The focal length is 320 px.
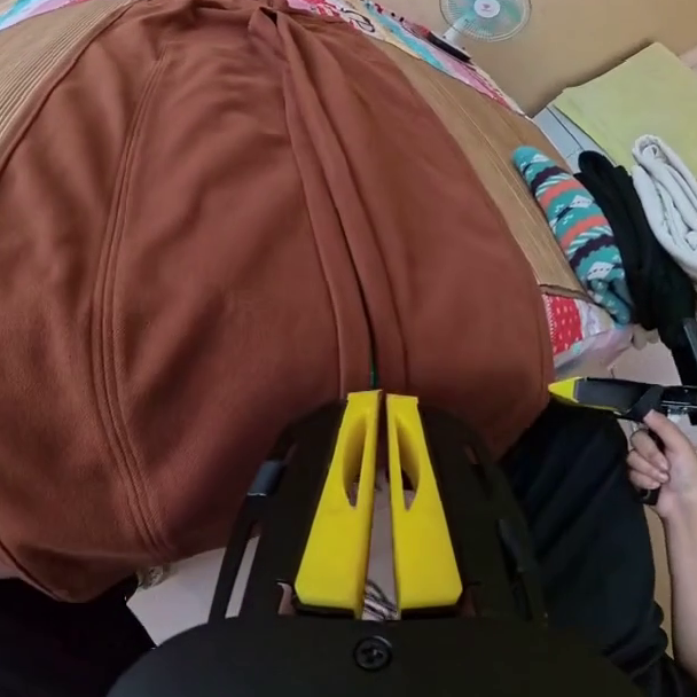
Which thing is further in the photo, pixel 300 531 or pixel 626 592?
pixel 626 592

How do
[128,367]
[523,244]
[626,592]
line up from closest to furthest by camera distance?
1. [128,367]
2. [626,592]
3. [523,244]

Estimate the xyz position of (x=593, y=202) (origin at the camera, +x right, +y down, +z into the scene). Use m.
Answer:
(0.420, -0.282, 0.446)

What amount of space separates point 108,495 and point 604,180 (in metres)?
0.80

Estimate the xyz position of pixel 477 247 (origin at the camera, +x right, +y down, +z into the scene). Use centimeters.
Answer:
(12.5, -10.5, 30.2)

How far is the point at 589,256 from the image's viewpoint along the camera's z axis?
42.4 centimetres

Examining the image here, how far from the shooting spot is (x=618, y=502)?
0.876 feet

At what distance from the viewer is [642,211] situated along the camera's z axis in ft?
1.29

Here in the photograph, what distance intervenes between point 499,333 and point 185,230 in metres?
0.25

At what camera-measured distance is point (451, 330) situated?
0.772 feet

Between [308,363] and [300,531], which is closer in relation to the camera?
[300,531]

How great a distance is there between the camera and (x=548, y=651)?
32mm

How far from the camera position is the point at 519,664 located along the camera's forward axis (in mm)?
32

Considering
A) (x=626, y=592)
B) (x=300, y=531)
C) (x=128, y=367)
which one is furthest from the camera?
(x=626, y=592)

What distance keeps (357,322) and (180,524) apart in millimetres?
147

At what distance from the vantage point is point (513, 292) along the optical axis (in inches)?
11.68

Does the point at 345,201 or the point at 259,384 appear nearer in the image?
the point at 259,384

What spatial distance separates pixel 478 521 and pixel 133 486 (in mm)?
150

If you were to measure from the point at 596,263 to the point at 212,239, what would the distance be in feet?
1.74

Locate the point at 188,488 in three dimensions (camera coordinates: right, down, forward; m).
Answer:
(-0.081, 0.065, 0.139)

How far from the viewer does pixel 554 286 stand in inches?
14.04

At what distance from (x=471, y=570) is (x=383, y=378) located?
0.483ft

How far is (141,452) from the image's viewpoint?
127 millimetres
